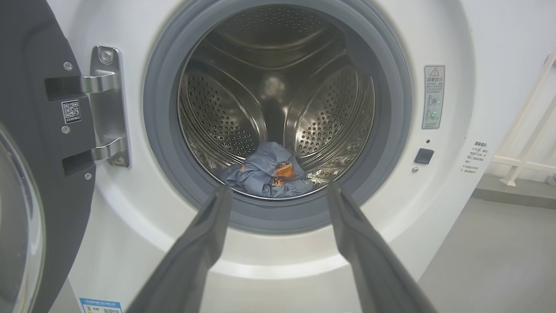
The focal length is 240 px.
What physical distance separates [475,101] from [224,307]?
48.8 centimetres

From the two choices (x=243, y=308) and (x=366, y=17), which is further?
(x=243, y=308)

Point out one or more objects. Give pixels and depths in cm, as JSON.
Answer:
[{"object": "steel hinge", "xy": [106, 103], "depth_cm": 25.5}]

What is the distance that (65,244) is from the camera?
0.235 meters

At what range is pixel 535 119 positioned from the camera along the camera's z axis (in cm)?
110.5

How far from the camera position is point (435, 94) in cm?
28.4

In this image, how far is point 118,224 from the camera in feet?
1.042

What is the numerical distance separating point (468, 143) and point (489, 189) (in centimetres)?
122.7

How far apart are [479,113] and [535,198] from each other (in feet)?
4.868

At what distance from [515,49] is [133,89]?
0.427 metres

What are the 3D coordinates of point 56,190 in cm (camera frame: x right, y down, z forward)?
(-19.9, 3.0, 21.2)

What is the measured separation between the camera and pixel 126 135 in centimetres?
27.7

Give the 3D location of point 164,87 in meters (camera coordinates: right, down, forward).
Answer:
(-0.125, -0.075, 0.259)

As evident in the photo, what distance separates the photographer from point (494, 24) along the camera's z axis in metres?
0.232

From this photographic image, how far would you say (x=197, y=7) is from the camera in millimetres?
226

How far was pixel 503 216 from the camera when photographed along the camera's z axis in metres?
1.084

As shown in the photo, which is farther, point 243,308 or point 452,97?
point 243,308
